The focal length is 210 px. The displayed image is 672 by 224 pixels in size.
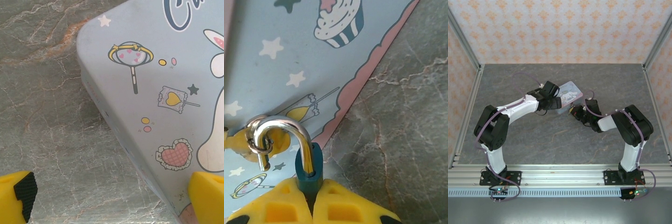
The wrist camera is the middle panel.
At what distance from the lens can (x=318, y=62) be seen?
7.3 cm

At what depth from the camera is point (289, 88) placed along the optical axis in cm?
7.5

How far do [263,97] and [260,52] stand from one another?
17mm

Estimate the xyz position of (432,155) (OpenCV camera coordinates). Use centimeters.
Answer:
(3.2, 1.4, 7.3)

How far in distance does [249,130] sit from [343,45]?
0.046 m

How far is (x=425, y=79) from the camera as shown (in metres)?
0.075

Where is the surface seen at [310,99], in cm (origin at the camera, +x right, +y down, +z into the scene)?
(-1.0, -0.5, 8.4)

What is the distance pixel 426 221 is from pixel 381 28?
0.225 ft

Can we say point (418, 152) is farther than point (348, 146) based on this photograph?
No

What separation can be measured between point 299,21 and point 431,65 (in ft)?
0.149

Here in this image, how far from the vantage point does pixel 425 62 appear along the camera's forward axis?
0.244ft

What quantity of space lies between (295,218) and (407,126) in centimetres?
5.2

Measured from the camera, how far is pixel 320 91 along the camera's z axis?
0.083 meters

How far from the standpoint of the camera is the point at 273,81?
2.71 inches

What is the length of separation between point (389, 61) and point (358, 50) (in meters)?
0.015

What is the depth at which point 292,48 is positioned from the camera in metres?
0.064

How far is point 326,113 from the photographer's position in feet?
0.312

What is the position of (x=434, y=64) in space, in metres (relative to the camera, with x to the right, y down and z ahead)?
(0.032, -0.016, 0.072)

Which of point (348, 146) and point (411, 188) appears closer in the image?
point (411, 188)

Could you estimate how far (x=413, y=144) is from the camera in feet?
0.255
